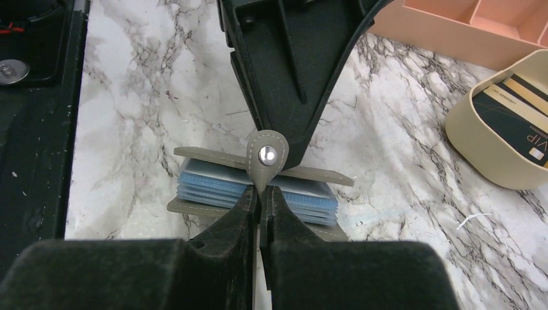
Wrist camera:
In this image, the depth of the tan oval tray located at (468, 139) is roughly 10in.
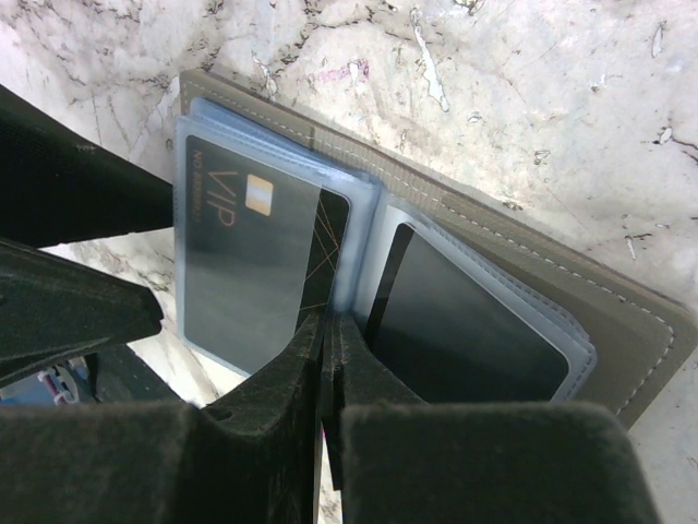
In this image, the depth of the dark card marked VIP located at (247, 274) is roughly 6in.
